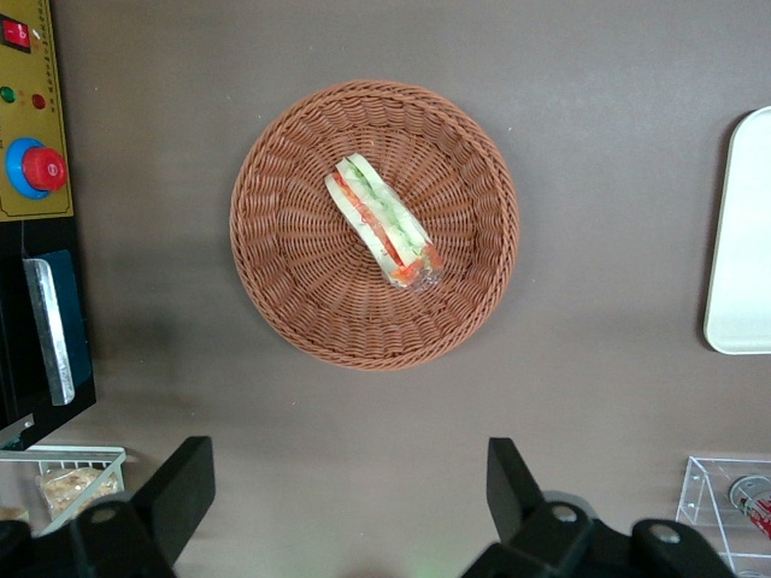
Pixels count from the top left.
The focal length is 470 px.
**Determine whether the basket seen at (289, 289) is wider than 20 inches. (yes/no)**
No.

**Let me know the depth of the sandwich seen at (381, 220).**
About 16.7 inches.

